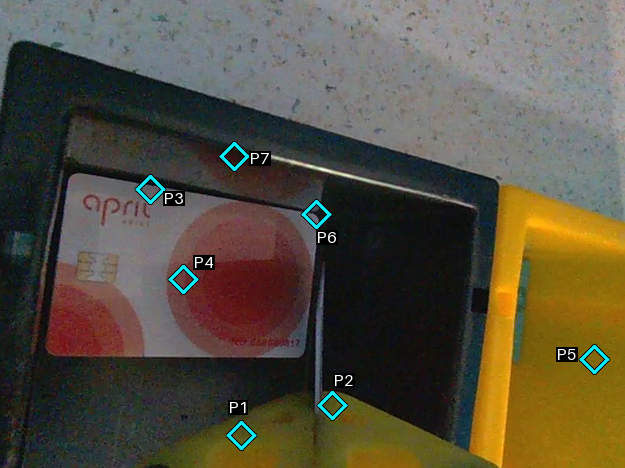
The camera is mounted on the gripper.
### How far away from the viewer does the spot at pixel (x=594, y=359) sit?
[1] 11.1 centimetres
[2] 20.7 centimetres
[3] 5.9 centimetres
[2] 20.7 centimetres

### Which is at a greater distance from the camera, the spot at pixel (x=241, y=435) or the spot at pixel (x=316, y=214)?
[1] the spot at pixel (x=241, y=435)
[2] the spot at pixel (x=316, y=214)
[2] the spot at pixel (x=316, y=214)

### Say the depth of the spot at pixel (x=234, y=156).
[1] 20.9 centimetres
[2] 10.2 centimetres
[2] 10.2 centimetres

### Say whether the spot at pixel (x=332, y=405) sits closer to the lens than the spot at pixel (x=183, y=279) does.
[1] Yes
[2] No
[1] Yes

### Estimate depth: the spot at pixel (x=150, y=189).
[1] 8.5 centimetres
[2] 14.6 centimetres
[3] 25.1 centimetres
[2] 14.6 centimetres

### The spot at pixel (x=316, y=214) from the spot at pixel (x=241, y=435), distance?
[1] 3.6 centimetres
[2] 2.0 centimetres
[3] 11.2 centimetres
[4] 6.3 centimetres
[3] 11.2 centimetres

